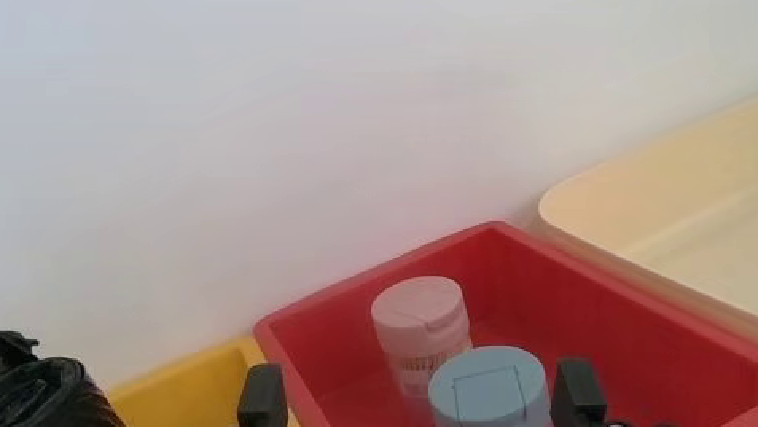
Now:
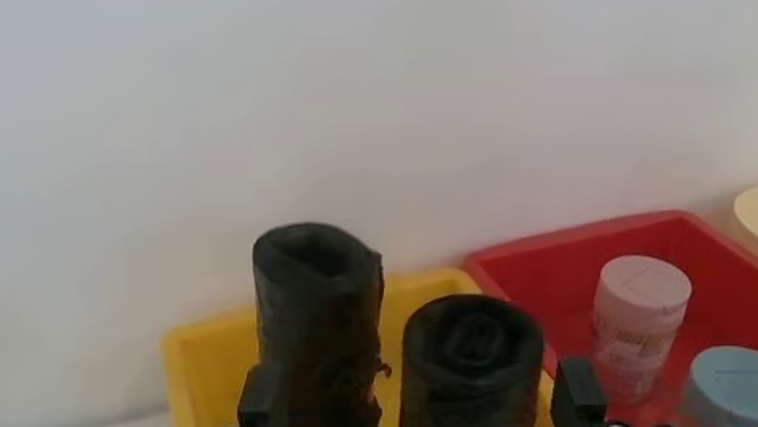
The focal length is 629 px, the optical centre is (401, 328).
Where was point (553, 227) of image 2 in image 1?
[347, 272]
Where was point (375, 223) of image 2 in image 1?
[130, 313]
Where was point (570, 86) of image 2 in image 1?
[293, 133]
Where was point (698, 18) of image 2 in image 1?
[408, 37]
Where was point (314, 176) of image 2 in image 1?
[35, 282]
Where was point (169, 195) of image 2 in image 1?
out of view
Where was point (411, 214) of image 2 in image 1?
[167, 295]
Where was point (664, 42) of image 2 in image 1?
[382, 67]
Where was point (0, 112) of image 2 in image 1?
out of view
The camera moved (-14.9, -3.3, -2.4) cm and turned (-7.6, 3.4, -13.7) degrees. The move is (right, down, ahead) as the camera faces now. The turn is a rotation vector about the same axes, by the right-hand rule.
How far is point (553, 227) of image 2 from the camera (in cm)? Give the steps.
Same point in image 1: (347, 272)
Lens distortion: small
Without the rotation = (347, 272) rotated by (7.6, -3.4, 13.7) degrees = (333, 170)
Disparity in x = 333 - 553 = -220 px
Pixels from centre = 333 - 401 = -68 px
Depth = (focal length * move right - pixels from centre * move ahead) / disparity = (629 * (-14.9) - (-68) * (-2.4)) / (-220) = (-9372.1 - 163.2) / (-220) = -9535.3 / (-220) = 43.3 cm
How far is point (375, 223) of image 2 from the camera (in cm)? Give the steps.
Same point in image 1: (130, 313)
Lens distortion: small
Without the rotation = (130, 313) rotated by (7.6, -3.4, 13.7) degrees = (101, 156)
Disparity in x = 101 - 375 = -274 px
Pixels from centre = 101 - 401 = -300 px
Depth = (focal length * move right - pixels from centre * move ahead) / disparity = (629 * (-14.9) - (-300) * (-2.4)) / (-274) = (-9372.1 - 720) / (-274) = -10092.1 / (-274) = 36.8 cm
